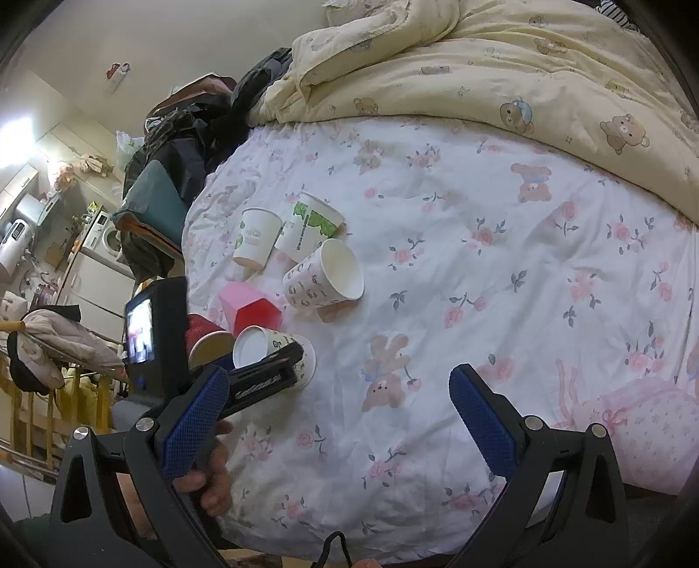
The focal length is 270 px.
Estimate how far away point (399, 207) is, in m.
0.33
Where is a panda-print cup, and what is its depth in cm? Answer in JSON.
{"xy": [328, 277], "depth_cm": 25.8}
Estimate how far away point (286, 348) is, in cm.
23.6
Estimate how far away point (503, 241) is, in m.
0.23
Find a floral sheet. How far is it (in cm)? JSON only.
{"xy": [506, 257], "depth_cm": 22.5}
